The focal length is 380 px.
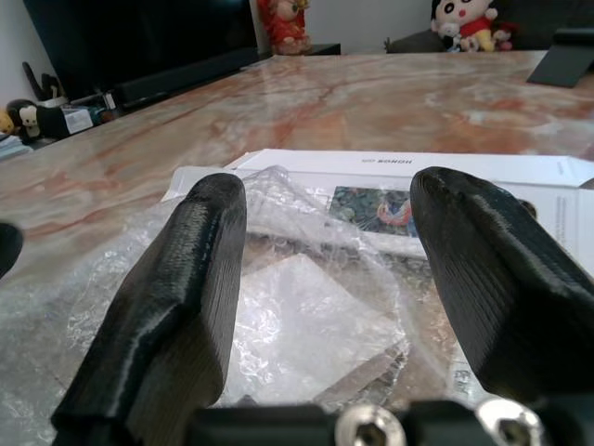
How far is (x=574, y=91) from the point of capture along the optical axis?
1.542 ft

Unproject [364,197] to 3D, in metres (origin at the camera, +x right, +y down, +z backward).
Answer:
(0.047, -0.014, -0.262)

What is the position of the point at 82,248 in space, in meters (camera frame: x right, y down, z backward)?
(-0.181, 0.027, -0.316)

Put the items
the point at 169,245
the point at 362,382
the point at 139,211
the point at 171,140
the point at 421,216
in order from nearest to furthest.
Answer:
the point at 169,245 < the point at 421,216 < the point at 362,382 < the point at 139,211 < the point at 171,140

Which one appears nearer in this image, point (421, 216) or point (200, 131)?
point (421, 216)

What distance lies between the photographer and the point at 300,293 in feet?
0.66

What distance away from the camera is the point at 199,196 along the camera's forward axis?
0.247 feet

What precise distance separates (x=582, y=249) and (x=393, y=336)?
114 millimetres

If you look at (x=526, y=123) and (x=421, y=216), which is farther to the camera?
(x=526, y=123)

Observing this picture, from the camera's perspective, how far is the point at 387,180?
0.27 m

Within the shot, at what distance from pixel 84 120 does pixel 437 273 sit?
127.7 centimetres

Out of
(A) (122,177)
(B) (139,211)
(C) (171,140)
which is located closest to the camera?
(B) (139,211)

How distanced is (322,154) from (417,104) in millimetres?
244

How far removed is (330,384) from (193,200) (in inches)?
4.68

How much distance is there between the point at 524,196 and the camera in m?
0.23

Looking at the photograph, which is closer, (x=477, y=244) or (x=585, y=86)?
(x=477, y=244)

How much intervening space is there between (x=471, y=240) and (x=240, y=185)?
2.07 inches

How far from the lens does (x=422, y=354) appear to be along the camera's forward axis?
17.1cm

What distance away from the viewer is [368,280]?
0.22m

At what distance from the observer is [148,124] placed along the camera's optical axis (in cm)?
62.5

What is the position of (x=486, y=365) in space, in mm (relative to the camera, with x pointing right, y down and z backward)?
(34, 27, -67)

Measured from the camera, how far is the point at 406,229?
23.6cm
